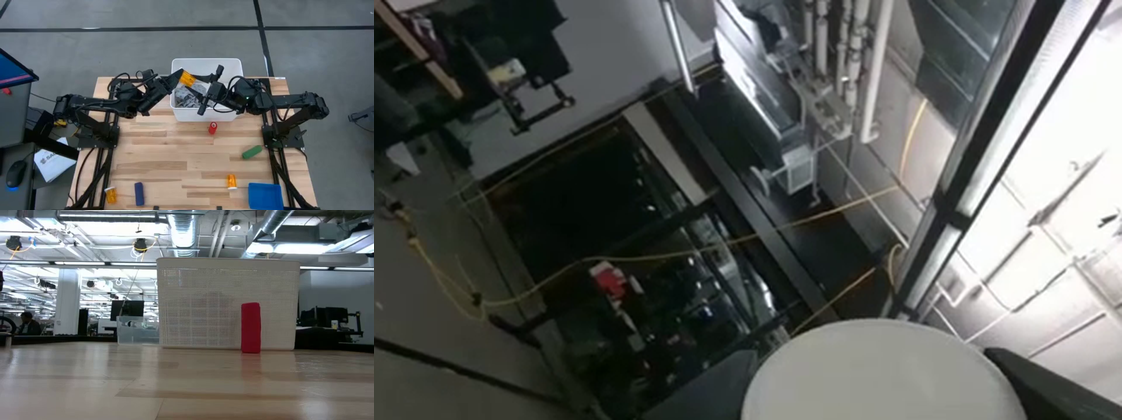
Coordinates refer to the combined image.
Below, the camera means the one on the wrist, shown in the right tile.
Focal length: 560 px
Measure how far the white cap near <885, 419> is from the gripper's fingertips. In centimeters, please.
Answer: approx. 2.3 cm
